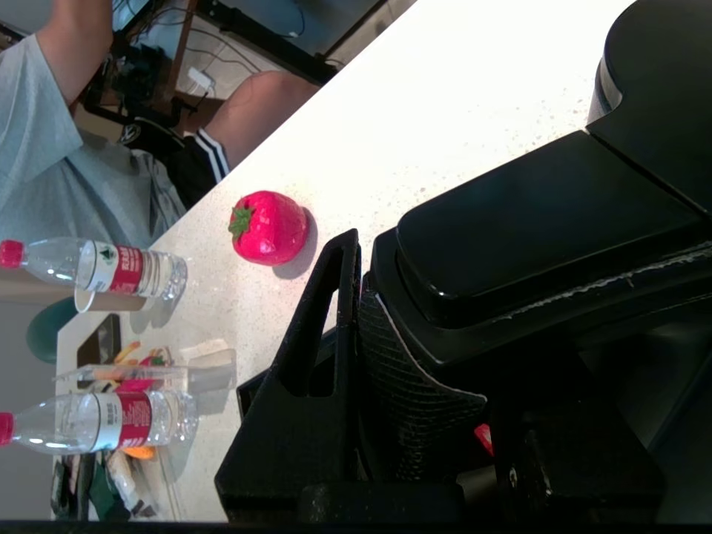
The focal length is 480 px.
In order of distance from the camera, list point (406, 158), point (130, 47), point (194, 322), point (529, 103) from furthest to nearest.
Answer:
point (130, 47), point (194, 322), point (406, 158), point (529, 103)

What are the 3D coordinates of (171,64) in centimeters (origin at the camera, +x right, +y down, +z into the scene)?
(-38.2, -42.2, 101.5)

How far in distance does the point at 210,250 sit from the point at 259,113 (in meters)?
0.501

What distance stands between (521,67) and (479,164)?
76mm

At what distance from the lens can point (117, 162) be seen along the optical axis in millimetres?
1019

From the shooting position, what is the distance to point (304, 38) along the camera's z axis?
175.1 centimetres

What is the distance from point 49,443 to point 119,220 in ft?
1.980

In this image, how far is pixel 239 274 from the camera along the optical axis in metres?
0.581

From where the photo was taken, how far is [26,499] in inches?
64.73

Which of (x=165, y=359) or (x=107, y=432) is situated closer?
(x=107, y=432)

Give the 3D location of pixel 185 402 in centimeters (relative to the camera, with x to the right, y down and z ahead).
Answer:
(-21.2, 16.9, 60.3)

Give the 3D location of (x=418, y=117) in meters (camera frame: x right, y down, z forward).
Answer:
(0.055, -0.130, 0.417)

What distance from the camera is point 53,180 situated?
3.038 feet

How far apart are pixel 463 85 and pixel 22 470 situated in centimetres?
195.3

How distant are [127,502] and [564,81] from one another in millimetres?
698

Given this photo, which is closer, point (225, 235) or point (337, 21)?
point (225, 235)

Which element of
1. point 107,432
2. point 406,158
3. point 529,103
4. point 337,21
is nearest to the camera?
point 529,103

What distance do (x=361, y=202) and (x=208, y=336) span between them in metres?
0.288

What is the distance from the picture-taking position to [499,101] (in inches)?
14.26

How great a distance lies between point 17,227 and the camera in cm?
90.9

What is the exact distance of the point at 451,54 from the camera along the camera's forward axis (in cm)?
40.1

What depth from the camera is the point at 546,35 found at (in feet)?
1.126

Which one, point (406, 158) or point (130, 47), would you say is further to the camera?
point (130, 47)
